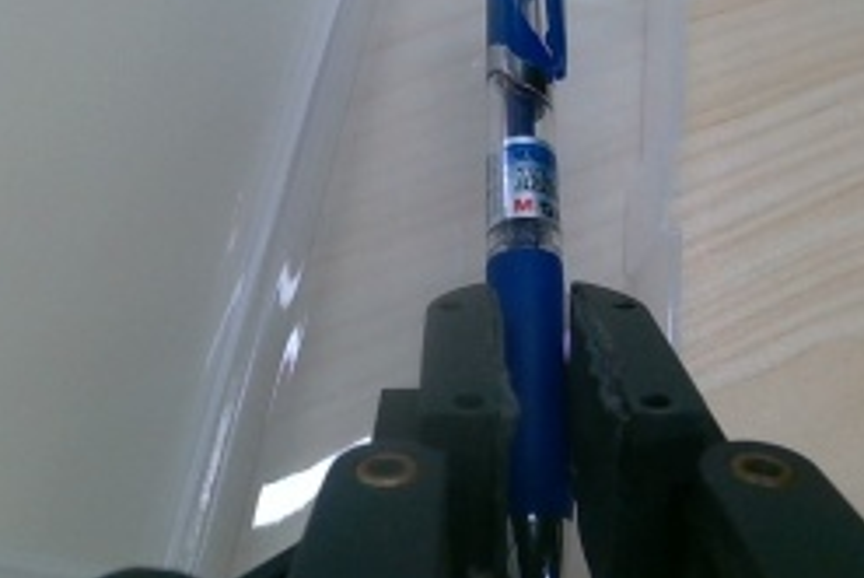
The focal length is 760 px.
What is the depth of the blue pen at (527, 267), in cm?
10.3
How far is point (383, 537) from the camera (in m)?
0.063
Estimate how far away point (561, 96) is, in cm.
17.6
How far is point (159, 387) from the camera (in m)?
0.137
